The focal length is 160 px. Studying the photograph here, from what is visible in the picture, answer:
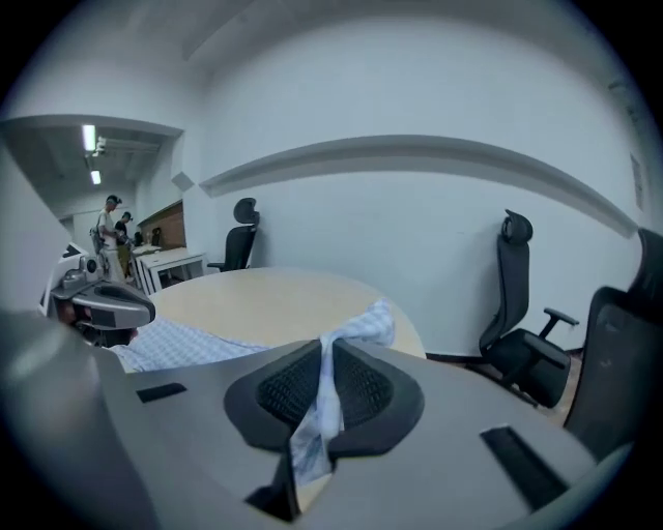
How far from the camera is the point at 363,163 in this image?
0.875 m

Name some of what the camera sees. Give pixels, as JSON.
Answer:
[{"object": "cloth", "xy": [317, 409]}]

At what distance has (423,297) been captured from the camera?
93.0cm

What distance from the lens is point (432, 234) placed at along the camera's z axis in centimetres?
83.3

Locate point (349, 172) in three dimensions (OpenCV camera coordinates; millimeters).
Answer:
(129, -573, 916)

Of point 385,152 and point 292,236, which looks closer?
point 385,152

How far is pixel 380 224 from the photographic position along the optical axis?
928 mm

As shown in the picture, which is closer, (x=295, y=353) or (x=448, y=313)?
(x=295, y=353)

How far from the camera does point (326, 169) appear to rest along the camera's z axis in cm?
95.9

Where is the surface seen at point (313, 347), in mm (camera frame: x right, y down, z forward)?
(-11, 57, 97)

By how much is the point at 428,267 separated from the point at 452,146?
73.9 centimetres

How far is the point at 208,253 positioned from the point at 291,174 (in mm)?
1176

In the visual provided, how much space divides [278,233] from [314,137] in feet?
2.416

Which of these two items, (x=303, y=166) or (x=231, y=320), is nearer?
(x=231, y=320)

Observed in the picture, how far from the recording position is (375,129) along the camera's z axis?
0.683 meters

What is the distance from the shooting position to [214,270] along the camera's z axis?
1414 mm

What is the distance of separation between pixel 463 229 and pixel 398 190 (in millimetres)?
458

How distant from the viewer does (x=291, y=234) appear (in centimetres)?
116.2
